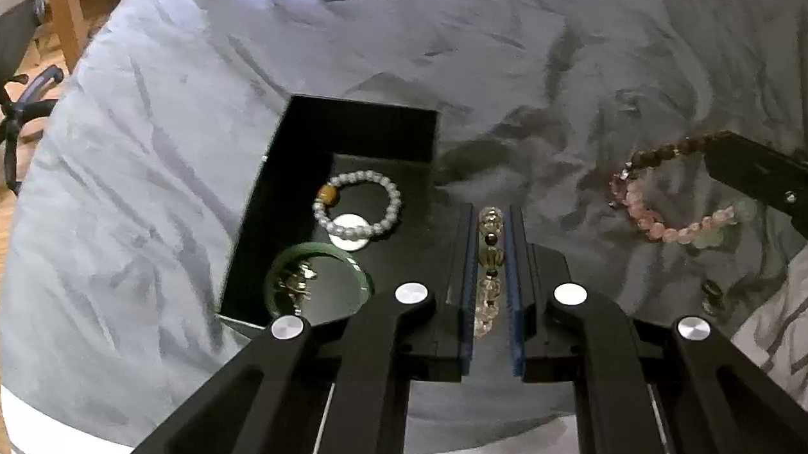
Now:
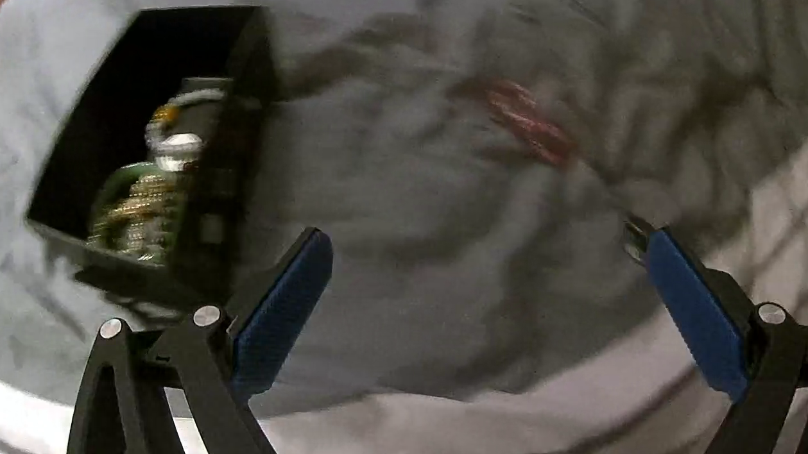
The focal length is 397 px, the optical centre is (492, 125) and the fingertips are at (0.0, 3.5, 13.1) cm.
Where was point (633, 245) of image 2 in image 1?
[707, 301]
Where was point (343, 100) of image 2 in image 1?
[496, 188]
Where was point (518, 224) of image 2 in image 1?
[635, 289]
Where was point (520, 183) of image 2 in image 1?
[633, 258]
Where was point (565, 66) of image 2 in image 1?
[659, 157]
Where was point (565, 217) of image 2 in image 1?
[663, 282]
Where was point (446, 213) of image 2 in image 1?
[589, 285]
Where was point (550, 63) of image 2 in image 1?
[649, 154]
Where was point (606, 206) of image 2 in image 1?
[689, 273]
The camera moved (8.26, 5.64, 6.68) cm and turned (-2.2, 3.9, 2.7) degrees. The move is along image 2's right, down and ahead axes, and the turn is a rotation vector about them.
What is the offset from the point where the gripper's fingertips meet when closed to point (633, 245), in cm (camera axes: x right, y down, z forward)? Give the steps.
Match in image 1: (707, 301)
Lens distortion: too large to triangulate
Estimated depth ~ 23.3 cm
Right of the camera ~ 9.0 cm
Down from the camera ~ 7.6 cm
Offset = (right, down, depth) - fingertips = (9.0, 7.6, 23.3) - (0.0, 3.5, 13.1) = (9.0, 4.1, 10.2) cm
Between the fingers? no
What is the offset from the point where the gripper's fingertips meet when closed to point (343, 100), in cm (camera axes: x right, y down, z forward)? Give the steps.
Match in image 1: (496, 188)
Lens distortion: small
Corrected for the turn = (496, 188) rotated by (2.2, -3.9, -2.7) degrees = (472, 173)
Shift in x = 472 - 343 = 129 px
Pixels from centre = 472 - 492 = -20 px
Depth = (focal length * move right - pixels from centre * move ahead) / shift = (397 * 8.26 - (-20) * 6.68) / 129 = (3279.22 - (-133.6)) / 129 = 3412.82 / 129 = 26.5 cm
Right of the camera ~ -10.4 cm
Down from the camera ~ -1.7 cm
Offset = (right, down, depth) - fingertips = (-10.4, -1.7, 26.5) - (0.0, 3.5, 13.1) = (-10.4, -5.2, 13.4) cm
Between the fingers? no
